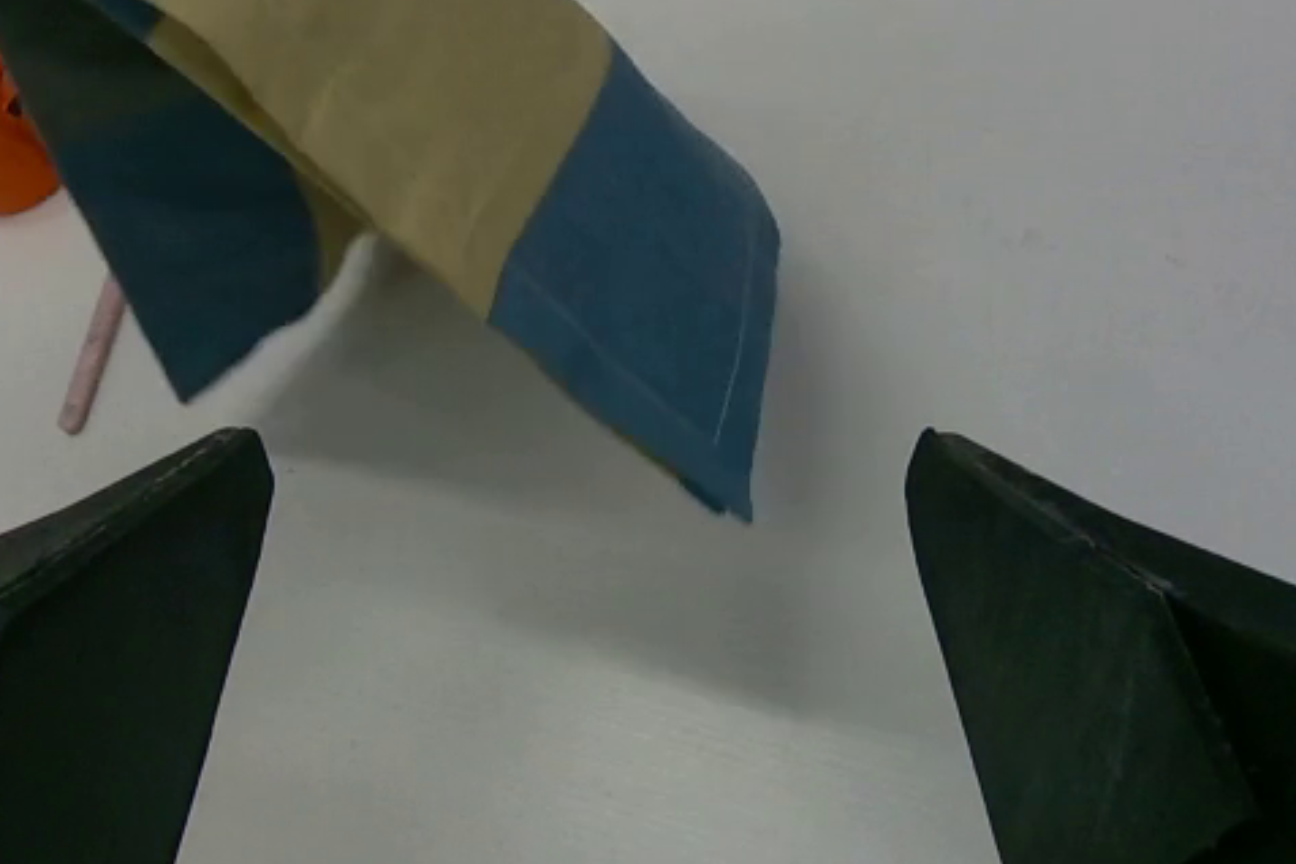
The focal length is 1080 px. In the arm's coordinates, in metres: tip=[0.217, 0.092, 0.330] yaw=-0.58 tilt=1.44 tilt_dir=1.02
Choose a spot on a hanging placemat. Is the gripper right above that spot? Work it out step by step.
Hanging placemat: pixel (319, 61)
Going straight down, the gripper lands at: (757, 806)
Error right in the image ≈ -0.077 m
Error up in the image ≈ 0.135 m
Image right, in the arm's axes = (cos(yaw), sin(yaw)) = (cos(-0.58), sin(-0.58)) = (0.836, -0.548)
Image up, in the arm's axes = (-sin(yaw), cos(yaw)) = (0.548, 0.836)
Move = error right * image right + error up * image up = -0.077 * (0.836, -0.548) + 0.135 * (0.548, 0.836) = (0.010, 0.155) m
Goal = tip + move = (0.217, 0.092) + (0.010, 0.155) = (0.227, 0.247) m
Distance to move = sqrt(0.010^2 + 0.155^2) = 0.155 m
Lined up (within 0.02 m)? 0.155 >= 0.02, so no
